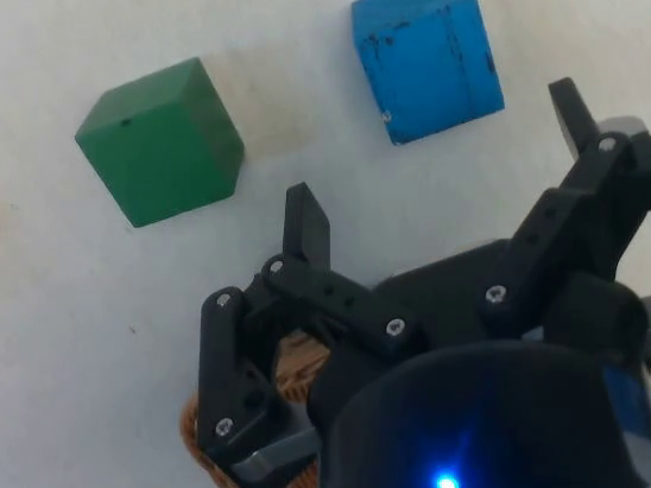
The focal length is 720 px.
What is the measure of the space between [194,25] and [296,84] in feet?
0.172

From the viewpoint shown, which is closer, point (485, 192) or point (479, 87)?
point (479, 87)

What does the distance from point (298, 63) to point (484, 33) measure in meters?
0.095

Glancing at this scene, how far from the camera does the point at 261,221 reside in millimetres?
385

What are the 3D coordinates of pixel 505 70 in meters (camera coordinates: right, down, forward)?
(0.084, -0.081, 0.338)

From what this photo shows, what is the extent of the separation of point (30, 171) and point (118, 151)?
0.290 ft

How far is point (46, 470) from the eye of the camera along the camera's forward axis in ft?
1.633

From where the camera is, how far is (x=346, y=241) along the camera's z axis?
15.42 inches

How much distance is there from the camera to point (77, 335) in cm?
43.1

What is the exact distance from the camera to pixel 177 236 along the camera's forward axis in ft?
1.285

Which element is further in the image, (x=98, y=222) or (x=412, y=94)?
(x=98, y=222)

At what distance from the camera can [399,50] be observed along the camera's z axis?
0.281m

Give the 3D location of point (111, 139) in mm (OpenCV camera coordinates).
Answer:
(-89, -43, 305)

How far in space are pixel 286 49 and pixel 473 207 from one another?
12.7 cm

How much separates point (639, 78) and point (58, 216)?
29.8cm

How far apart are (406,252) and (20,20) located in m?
0.218

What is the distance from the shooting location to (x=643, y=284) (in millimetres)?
405

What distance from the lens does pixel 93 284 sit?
0.410 m

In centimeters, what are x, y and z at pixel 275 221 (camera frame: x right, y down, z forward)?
(-2.7, -1.2, 38.5)

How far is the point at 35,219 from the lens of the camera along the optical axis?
0.387m

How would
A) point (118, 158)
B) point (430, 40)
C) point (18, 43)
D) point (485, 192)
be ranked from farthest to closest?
point (485, 192) → point (18, 43) → point (118, 158) → point (430, 40)

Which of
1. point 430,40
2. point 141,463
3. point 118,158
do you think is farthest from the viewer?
point 141,463
